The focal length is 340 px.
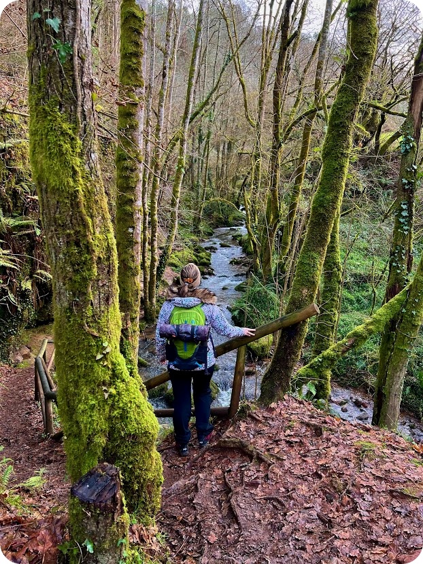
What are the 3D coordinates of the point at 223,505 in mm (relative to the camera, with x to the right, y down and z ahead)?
(109, 2040, 3146)

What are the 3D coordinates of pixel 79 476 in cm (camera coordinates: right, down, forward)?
(-97, 143, 254)

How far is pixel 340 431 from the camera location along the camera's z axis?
152 inches

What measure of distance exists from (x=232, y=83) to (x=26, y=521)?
18.2m

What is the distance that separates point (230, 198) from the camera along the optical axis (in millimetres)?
26594

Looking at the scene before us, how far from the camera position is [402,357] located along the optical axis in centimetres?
536

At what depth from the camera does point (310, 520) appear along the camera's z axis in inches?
109

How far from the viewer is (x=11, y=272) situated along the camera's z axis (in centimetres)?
788

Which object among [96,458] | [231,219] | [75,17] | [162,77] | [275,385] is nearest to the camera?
[75,17]

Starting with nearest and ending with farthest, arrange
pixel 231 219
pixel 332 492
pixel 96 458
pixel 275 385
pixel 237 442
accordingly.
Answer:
pixel 96 458, pixel 332 492, pixel 237 442, pixel 275 385, pixel 231 219

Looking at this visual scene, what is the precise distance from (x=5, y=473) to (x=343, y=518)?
3.19m

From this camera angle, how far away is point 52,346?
8539 millimetres

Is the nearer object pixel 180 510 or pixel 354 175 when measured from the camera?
pixel 180 510

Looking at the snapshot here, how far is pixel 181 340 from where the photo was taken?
3766mm

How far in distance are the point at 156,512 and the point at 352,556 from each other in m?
1.49

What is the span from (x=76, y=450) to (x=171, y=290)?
201 cm

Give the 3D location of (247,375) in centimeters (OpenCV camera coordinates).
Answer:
(101, 259, 955)

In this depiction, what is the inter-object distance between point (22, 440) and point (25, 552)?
3.94m

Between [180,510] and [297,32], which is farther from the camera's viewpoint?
[297,32]

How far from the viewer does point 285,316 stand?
4.18m

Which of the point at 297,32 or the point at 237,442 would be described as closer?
the point at 237,442

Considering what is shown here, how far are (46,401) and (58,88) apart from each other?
14.6ft

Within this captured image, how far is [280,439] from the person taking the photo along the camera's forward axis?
12.4ft
